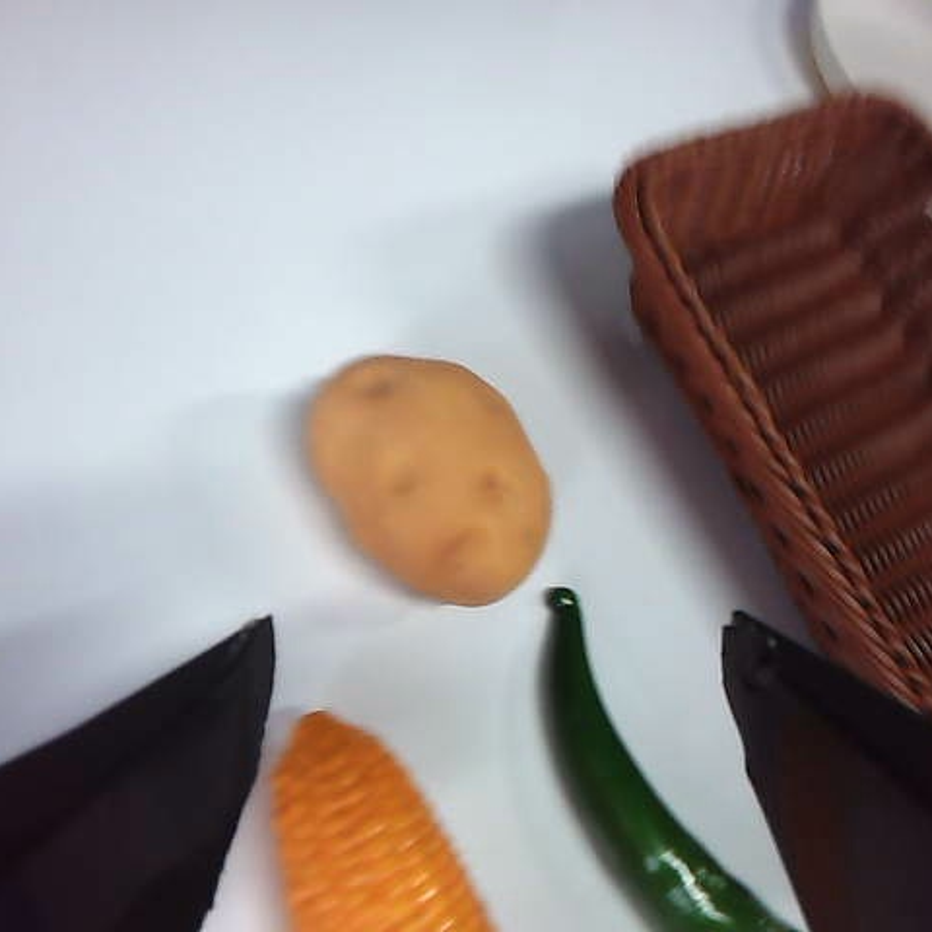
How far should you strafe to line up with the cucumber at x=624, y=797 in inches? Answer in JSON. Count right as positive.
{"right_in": 1.6}
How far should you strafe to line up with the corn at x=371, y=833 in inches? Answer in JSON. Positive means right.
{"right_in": -1.3}
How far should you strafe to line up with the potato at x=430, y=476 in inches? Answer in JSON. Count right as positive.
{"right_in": -0.8}
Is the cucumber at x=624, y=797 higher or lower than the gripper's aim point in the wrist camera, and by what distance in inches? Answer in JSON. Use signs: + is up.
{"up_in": -5.1}
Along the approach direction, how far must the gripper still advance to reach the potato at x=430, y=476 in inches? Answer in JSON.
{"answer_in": 5.1}
